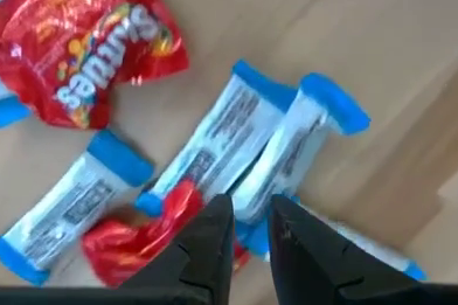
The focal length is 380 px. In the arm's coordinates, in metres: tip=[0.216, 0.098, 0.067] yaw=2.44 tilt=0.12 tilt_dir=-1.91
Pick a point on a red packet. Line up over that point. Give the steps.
Red packet: at (95, 52)
Going straight down, the gripper lands at: (247, 155)
Error right in the picture ≈ -0.066 m
Error up in the picture ≈ 0.047 m
Picture right, in the arm's axes = (cos(yaw), sin(yaw)) = (cos(2.44), sin(2.44)) = (-0.764, 0.645)
Picture up, in the arm's axes = (-sin(yaw), cos(yaw)) = (-0.645, -0.764)
Move = error right * picture right + error up * picture up = -0.066 * (-0.764, 0.645) + 0.047 * (-0.645, -0.764) = (0.020, -0.078) m
Target = tip + move = (0.216, 0.098) + (0.020, -0.078) = (0.236, 0.020) m
Length of the move = sqrt(0.020^2 + (-0.078)^2) = 0.081 m
Lined up before the move (within 0.02 m)? 0.081 >= 0.02, so no
